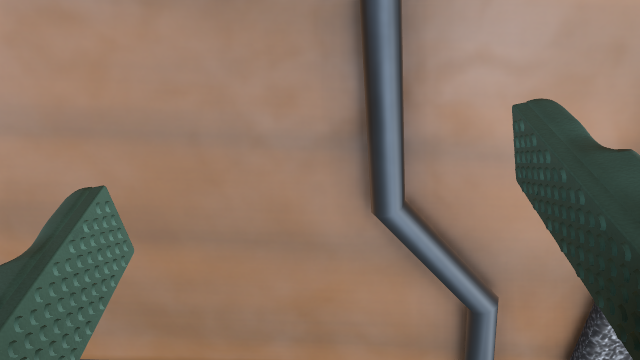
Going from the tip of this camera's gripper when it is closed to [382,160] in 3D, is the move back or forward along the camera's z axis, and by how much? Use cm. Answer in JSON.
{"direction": "forward", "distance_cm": 8.4}

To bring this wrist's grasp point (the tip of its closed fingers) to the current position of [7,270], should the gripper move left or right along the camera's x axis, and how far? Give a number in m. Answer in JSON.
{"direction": "left", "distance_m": 0.062}

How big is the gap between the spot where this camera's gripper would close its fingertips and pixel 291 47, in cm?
9.4

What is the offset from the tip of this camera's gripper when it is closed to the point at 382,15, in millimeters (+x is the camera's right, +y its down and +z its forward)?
(25, -60, 55)

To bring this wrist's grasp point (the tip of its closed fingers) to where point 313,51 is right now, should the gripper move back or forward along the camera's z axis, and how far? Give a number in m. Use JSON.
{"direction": "forward", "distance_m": 0.078}

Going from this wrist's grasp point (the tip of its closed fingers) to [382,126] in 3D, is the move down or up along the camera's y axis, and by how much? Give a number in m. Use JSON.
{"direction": "up", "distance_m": 0.022}

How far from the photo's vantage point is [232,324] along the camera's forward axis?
11.51 inches

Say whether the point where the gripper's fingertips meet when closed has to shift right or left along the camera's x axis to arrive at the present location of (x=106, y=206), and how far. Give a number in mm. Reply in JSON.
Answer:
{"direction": "left", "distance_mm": 53}

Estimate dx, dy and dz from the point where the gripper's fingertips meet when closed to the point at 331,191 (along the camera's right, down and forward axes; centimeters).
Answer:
(0.8, 0.4, 10.8)

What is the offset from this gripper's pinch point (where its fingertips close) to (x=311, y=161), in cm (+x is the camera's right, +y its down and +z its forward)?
(-0.1, -0.9, 10.1)

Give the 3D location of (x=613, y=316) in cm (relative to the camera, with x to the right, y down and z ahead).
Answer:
(5.0, 2.3, 9.6)

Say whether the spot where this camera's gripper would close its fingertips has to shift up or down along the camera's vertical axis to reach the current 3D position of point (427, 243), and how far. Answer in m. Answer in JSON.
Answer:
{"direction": "down", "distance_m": 0.028}

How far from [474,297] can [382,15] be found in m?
0.141

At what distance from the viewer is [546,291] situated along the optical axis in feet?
0.928

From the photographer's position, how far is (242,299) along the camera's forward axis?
284 mm

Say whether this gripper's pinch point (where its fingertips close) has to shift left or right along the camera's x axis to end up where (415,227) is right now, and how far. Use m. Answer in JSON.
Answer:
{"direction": "right", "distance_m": 0.045}

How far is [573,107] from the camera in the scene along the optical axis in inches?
9.28

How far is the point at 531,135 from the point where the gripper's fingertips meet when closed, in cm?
5.5
